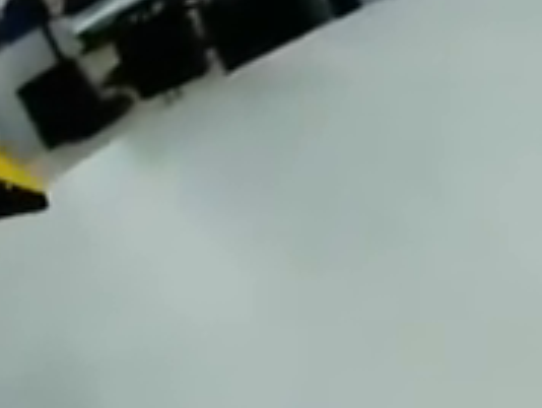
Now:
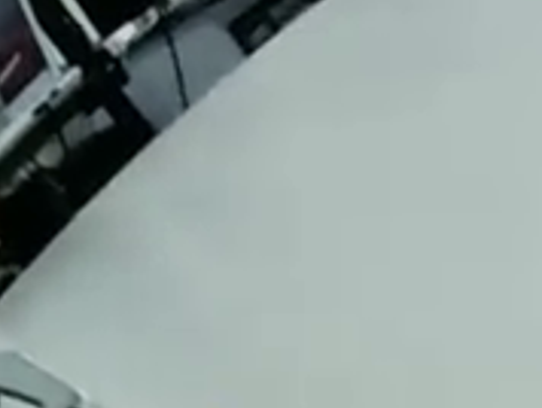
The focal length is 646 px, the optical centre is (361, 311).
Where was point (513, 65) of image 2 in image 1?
out of view
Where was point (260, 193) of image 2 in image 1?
[521, 106]
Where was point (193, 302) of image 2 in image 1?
[437, 201]
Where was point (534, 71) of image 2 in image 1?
out of view
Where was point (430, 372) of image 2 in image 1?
out of view
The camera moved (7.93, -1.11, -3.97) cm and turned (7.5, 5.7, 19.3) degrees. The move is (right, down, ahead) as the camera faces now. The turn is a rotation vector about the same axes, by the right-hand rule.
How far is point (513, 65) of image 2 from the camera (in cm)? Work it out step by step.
Same point in image 1: out of view, so can't triangulate
Depth by eye ≈ 34.0 cm
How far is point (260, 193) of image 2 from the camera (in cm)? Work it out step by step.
Same point in image 1: (521, 106)
Lens distortion: too large to triangulate
Depth by eye ≈ 38.0 cm
